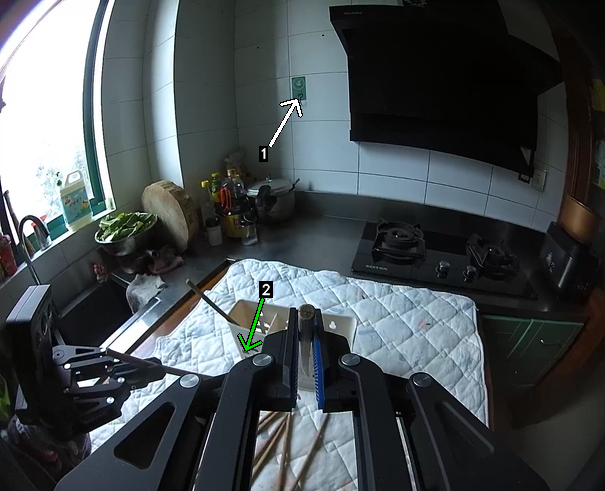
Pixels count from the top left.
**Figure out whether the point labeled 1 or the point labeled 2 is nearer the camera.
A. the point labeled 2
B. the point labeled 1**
A

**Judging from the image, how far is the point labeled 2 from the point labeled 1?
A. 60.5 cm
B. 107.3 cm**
B

